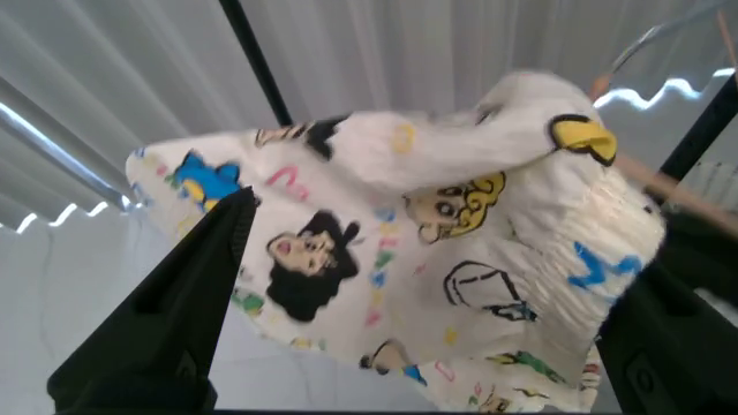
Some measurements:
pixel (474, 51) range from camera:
1.32 metres
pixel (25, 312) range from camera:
1.53 metres
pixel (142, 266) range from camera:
1.54 metres
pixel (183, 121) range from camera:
1.45 metres
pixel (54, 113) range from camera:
1.30 metres
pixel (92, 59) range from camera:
1.18 metres
